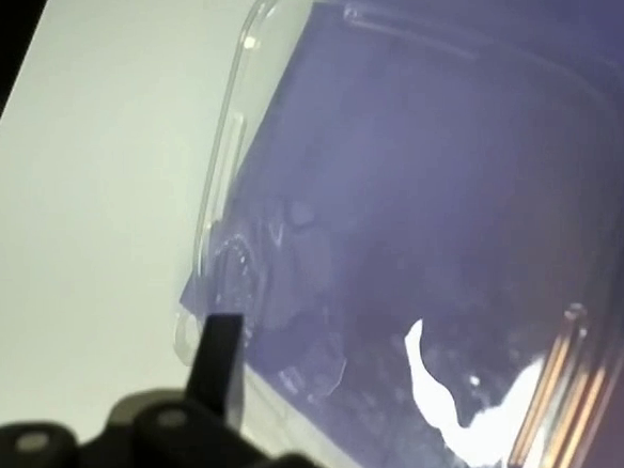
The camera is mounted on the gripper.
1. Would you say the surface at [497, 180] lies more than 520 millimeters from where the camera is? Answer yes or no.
no
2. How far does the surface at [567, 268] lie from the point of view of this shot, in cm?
approx. 20.2 centimeters
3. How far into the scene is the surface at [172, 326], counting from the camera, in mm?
approx. 335 millimeters
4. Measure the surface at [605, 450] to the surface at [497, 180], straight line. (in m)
approx. 0.082 meters
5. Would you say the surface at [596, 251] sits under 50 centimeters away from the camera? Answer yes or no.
yes
